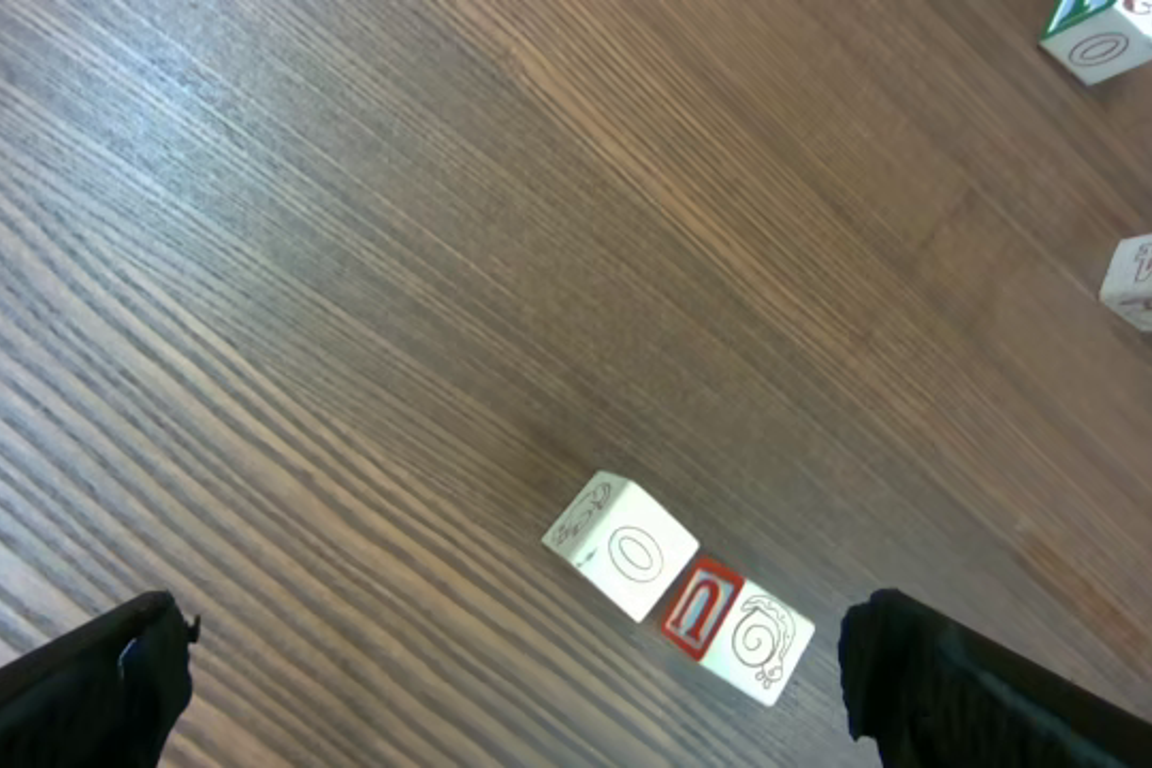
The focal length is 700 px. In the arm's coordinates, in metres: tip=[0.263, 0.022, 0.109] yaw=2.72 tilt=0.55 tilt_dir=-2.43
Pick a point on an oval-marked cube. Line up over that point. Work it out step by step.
Oval-marked cube: pixel (1106, 35)
Spot straight below the gripper: (423, 508)
Gap right in the picture ≈ 0.254 m
Gap up in the picture ≈ 0.177 m
Picture right, in the arm's axes = (cos(yaw), sin(yaw)) = (cos(2.72), sin(2.72)) = (-0.912, 0.409)
Picture up, in the arm's axes = (-sin(yaw), cos(yaw)) = (-0.409, -0.912)
Move = gap right × picture right + gap up × picture up = 0.254 × (-0.912, 0.409) + 0.177 × (-0.409, -0.912) = (-0.304, -0.058) m
Goal = tip + move = (0.263, 0.022) + (-0.304, -0.058) = (-0.041, -0.036) m
Distance to move = √((-0.304)² + (-0.058)²) = 0.309 m
Lined up already (within 0.02 m)? 0.309 ≥ 0.02, so no
